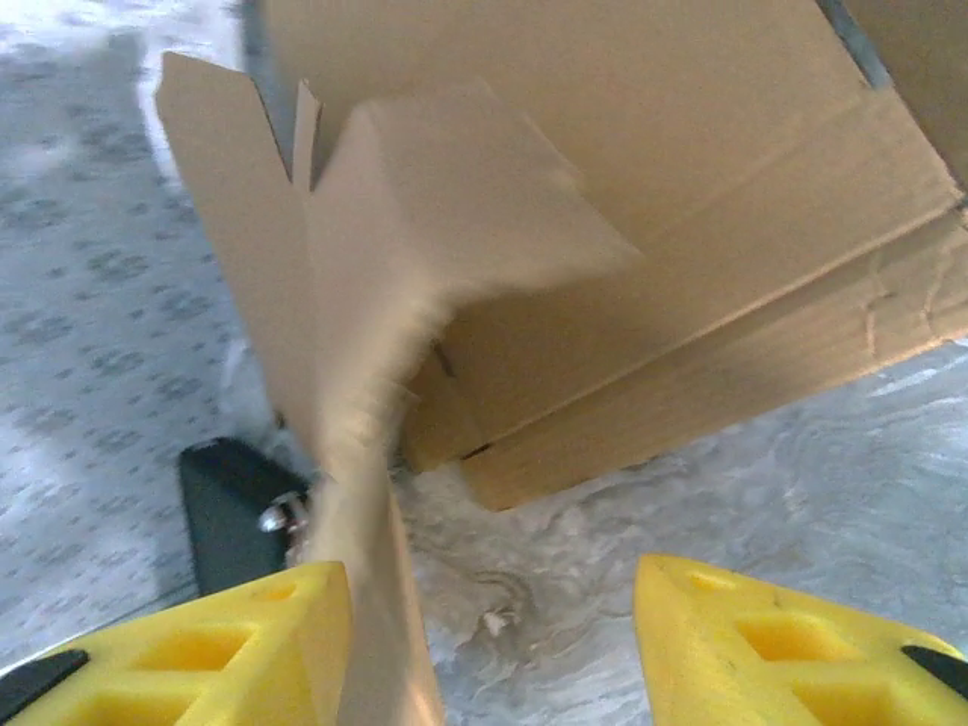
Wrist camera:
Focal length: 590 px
From the fingertips, the distance to the sheet near (651, 182) comes to 24.7 cm.
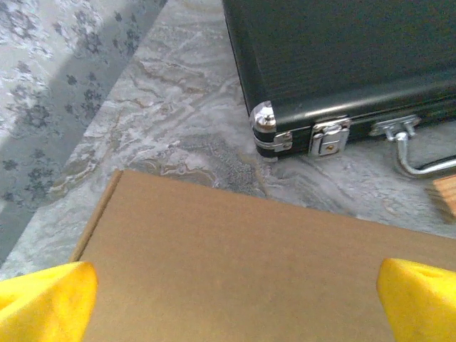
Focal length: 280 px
From the fingertips, the distance to the silver case latch near (330, 137) comes to 13.6 cm.
